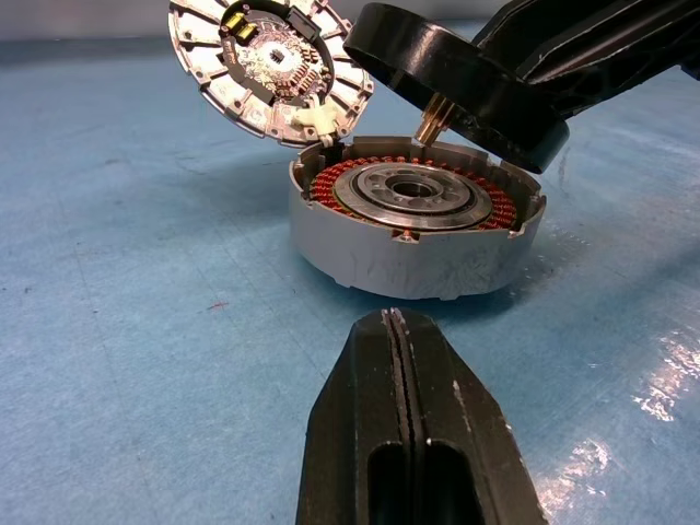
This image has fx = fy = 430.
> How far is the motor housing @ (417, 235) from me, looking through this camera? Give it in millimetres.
About 133 millimetres
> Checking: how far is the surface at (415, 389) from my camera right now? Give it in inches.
About 2.7 inches
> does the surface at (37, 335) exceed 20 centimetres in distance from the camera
No
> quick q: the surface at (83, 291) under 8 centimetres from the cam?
No
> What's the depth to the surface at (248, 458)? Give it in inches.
About 4.5 inches
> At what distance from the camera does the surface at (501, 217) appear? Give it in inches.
About 6.0 inches
